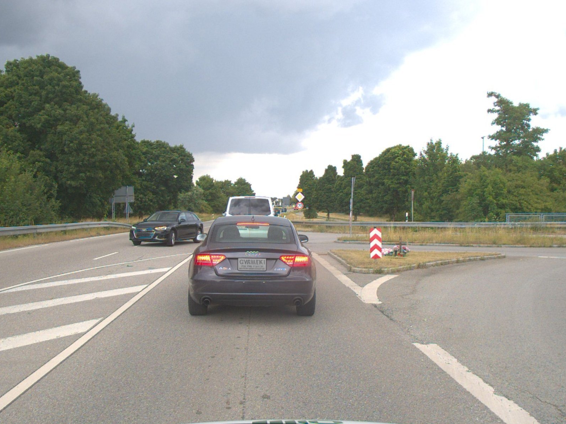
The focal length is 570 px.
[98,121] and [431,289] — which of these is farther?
[98,121]

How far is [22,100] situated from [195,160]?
38096 mm

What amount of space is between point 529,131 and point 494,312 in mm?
38858

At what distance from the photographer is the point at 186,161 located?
74.1 m

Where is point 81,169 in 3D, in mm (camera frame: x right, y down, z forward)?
(-13608, -2746, 38155)

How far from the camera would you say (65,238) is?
87.3ft

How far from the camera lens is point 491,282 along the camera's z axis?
487 inches

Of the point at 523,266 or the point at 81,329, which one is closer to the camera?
the point at 81,329

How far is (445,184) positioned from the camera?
51160 millimetres

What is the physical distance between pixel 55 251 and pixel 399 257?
11.6m

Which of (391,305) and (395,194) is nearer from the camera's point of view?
(391,305)

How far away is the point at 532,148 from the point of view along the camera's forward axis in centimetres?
4638

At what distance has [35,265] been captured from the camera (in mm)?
14770

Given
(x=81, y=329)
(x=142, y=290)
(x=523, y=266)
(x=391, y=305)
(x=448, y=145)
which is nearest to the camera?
(x=81, y=329)

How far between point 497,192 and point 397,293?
3148 cm

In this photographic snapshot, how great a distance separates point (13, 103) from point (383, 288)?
3608 centimetres

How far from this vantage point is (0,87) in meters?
41.2

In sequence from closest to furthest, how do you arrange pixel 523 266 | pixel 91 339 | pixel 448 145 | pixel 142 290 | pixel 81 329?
1. pixel 91 339
2. pixel 81 329
3. pixel 142 290
4. pixel 523 266
5. pixel 448 145

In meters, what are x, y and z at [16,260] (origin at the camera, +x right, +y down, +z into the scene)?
(-7.61, 1.33, 16.13)

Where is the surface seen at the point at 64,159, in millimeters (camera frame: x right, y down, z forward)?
(-14762, -3358, 38143)

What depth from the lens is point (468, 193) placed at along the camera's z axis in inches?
1596

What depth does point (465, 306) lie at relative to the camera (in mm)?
9176

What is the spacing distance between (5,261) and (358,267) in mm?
9867
